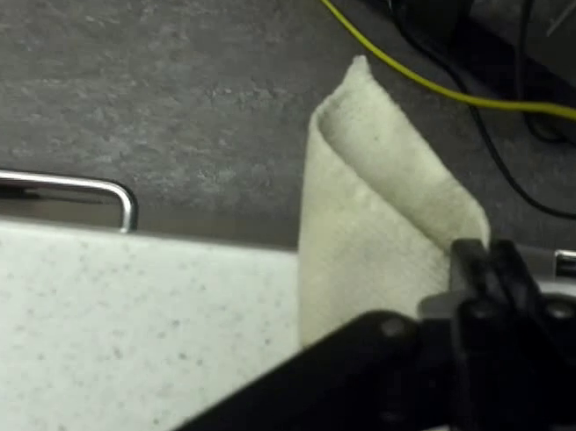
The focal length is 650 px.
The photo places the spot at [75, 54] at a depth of 122 cm.
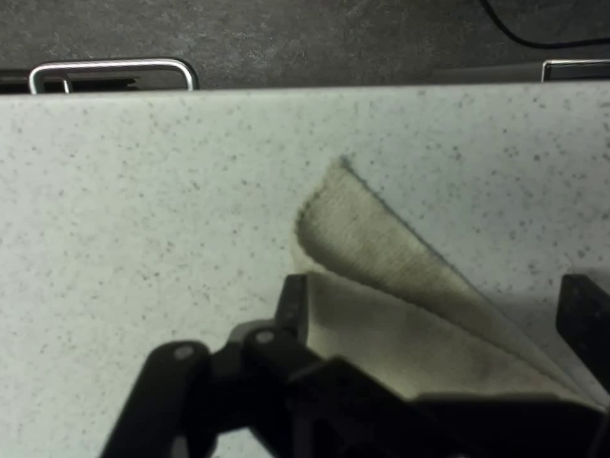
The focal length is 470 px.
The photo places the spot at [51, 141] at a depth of 19 cm.
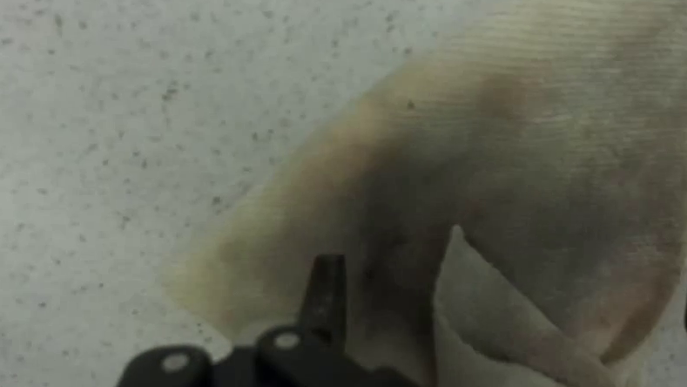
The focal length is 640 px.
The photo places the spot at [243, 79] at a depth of 17 cm.
